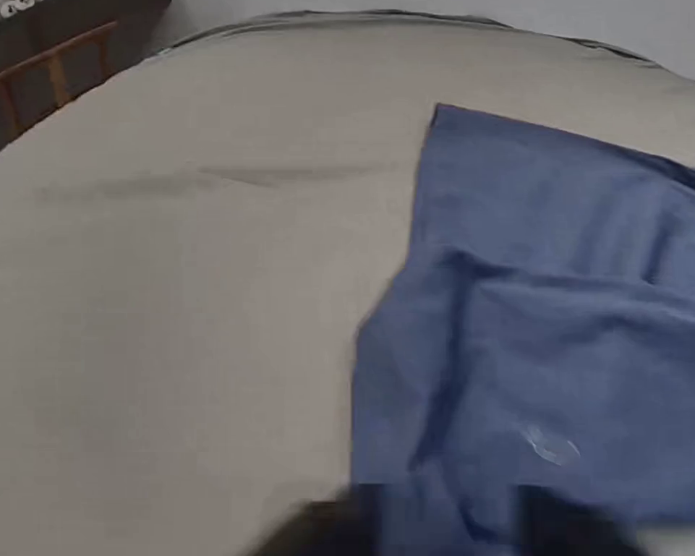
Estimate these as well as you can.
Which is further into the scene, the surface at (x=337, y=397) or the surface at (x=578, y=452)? The surface at (x=337, y=397), I'd say.
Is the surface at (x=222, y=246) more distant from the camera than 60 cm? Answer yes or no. No
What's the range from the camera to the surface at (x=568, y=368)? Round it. 17 cm.
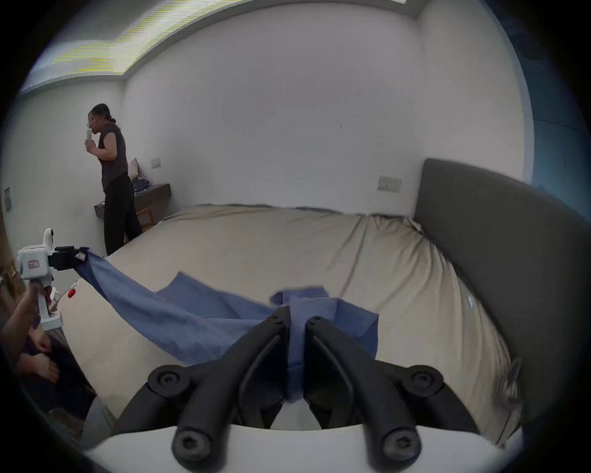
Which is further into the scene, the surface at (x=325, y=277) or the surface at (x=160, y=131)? The surface at (x=160, y=131), I'd say.
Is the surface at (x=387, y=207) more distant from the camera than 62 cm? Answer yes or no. Yes
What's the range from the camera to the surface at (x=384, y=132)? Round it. 98 cm.
